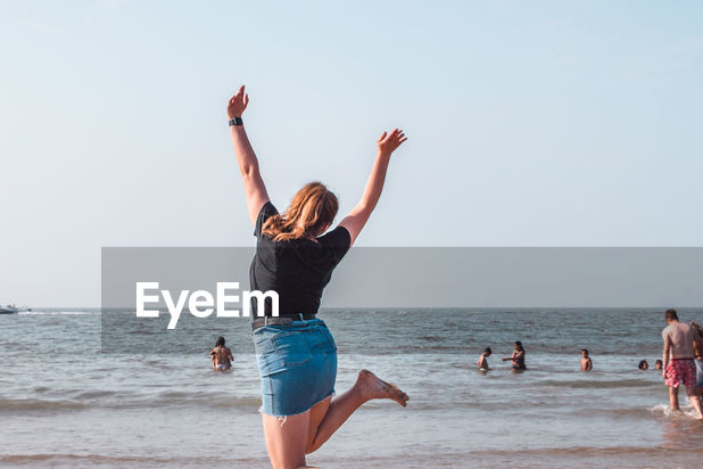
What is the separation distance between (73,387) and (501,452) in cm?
1220

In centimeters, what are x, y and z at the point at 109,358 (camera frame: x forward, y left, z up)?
(3245, 837, -430)

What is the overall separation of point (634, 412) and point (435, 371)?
1097 cm

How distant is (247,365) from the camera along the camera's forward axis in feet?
90.4

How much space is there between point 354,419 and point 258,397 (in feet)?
11.7

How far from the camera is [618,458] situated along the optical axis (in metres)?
11.1

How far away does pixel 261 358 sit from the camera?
4.27 metres

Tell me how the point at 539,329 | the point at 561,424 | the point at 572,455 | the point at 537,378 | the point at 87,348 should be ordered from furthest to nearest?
the point at 539,329 > the point at 87,348 > the point at 537,378 > the point at 561,424 > the point at 572,455

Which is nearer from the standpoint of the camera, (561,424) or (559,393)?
(561,424)

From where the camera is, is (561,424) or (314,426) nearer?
(314,426)

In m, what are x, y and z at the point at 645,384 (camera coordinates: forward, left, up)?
(22.15, -6.82, -3.50)

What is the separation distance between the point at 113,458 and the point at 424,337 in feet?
145

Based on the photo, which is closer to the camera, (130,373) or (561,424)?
(561,424)

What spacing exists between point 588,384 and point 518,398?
3785mm

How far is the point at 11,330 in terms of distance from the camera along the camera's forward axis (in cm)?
6671

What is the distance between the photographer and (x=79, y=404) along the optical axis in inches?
690

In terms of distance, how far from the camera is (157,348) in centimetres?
4148

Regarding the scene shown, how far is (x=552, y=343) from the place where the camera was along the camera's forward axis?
46.7m

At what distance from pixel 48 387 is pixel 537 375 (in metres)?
12.5

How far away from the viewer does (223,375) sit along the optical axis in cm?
2377

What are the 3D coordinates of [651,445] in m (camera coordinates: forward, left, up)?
(12.31, -3.88, -2.75)

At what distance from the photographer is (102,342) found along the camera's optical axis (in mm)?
49616

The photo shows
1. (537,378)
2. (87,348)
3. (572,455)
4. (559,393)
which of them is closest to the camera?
(572,455)
